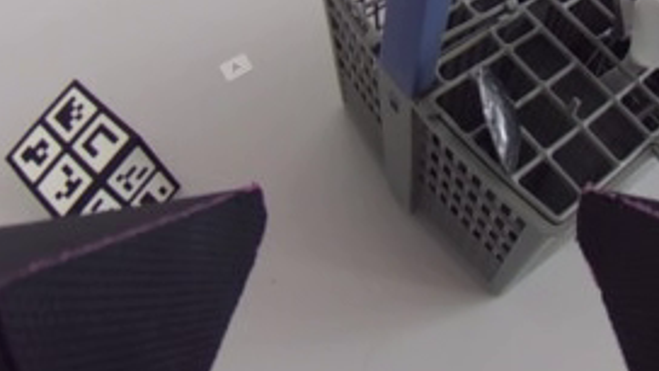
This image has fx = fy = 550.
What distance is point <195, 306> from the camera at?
~8.8 cm.
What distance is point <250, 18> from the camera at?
~35.2 cm.
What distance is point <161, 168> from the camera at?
~28.1 cm.
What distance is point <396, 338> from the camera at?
~26.2 cm.
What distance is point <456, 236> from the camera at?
~25.1 cm.
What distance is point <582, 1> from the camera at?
~18.3 cm.
